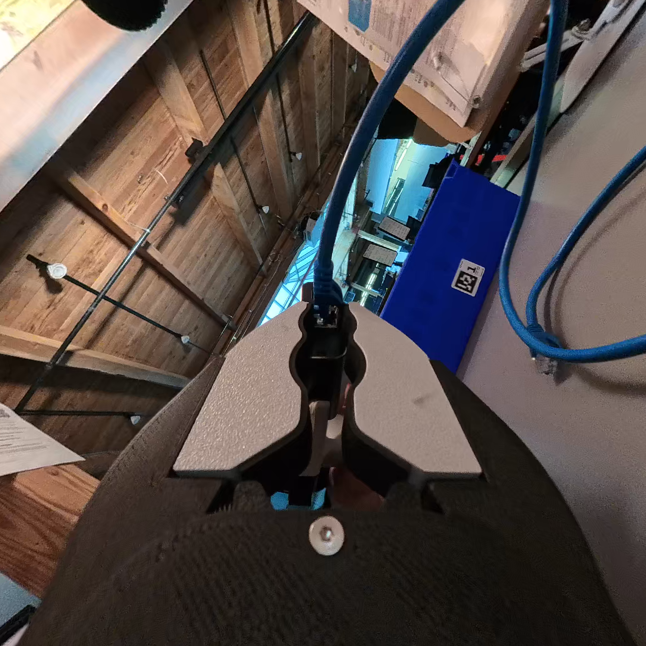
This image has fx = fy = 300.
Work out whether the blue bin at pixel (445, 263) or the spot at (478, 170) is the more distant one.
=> The spot at (478, 170).
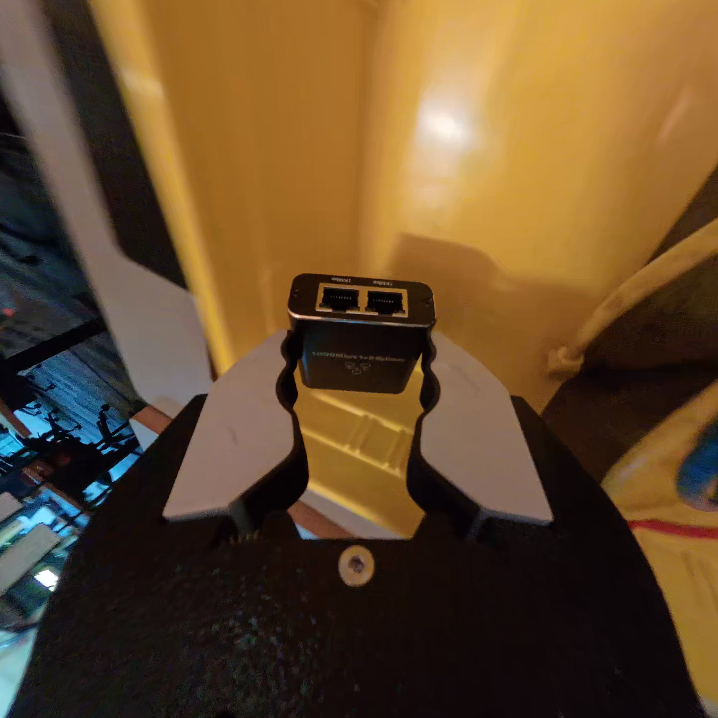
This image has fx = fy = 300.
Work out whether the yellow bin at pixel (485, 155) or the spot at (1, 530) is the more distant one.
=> The spot at (1, 530).
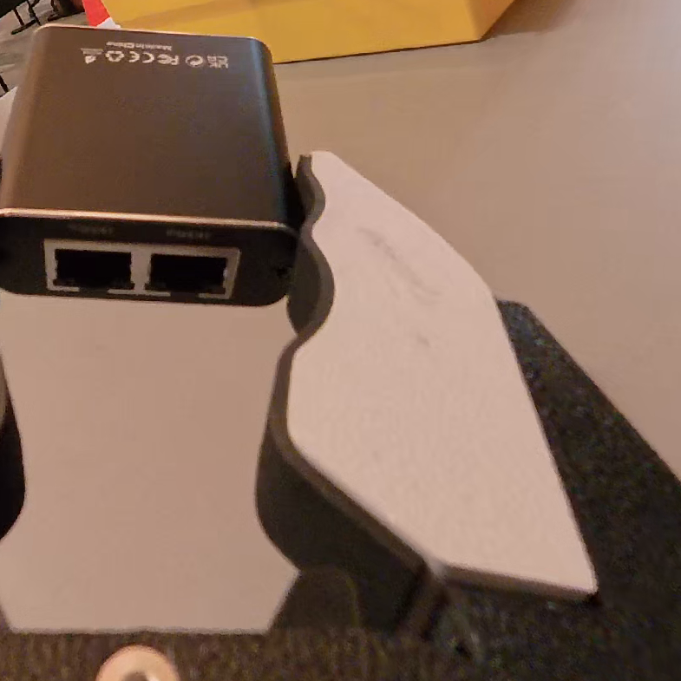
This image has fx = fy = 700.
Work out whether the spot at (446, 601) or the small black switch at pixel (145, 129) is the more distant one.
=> The small black switch at pixel (145, 129).
